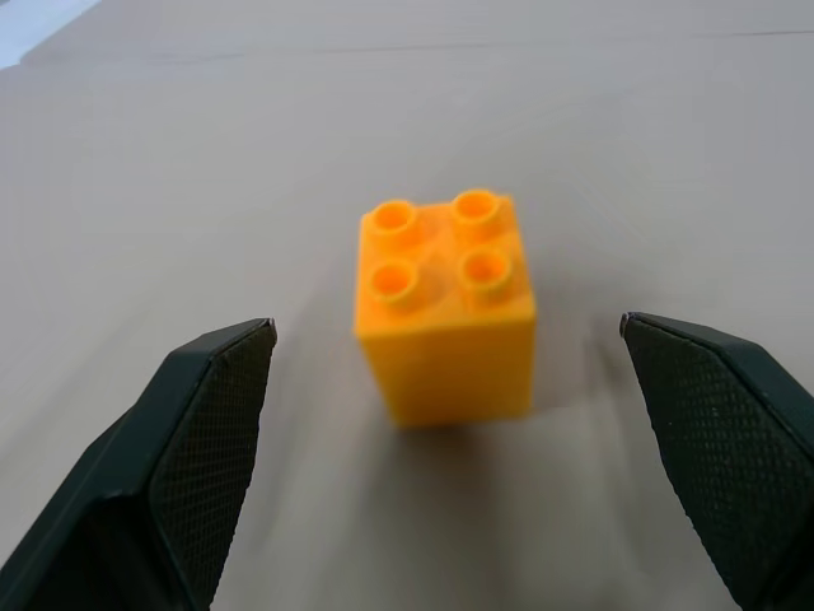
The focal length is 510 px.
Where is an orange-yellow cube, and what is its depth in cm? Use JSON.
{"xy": [445, 298], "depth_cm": 8.6}
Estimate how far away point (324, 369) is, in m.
0.117
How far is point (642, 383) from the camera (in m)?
0.092
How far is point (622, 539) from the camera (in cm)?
9.0
